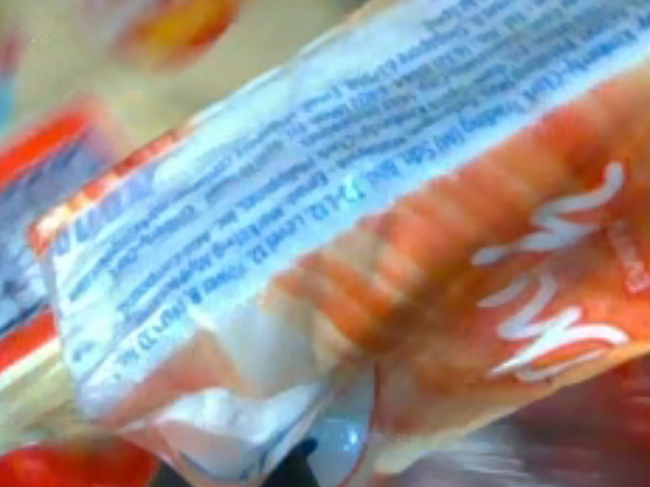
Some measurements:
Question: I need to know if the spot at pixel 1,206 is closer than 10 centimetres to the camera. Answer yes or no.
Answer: No

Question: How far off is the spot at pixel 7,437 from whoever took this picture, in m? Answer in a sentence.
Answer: From the viewpoint of this photo, the spot at pixel 7,437 is 0.192 metres away.

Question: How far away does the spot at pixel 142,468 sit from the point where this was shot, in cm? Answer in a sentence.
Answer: The z-distance from the camera to the spot at pixel 142,468 is 19.1 centimetres.

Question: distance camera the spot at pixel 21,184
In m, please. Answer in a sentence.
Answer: The spot at pixel 21,184 lies at roughly 0.181 metres from the camera.

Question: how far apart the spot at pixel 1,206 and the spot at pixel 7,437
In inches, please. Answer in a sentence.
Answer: A straight line from the spot at pixel 1,206 to the spot at pixel 7,437 would be 1.9 inches long.

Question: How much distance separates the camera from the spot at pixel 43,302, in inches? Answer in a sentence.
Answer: The spot at pixel 43,302 appears at a camera distance of 7.4 inches.

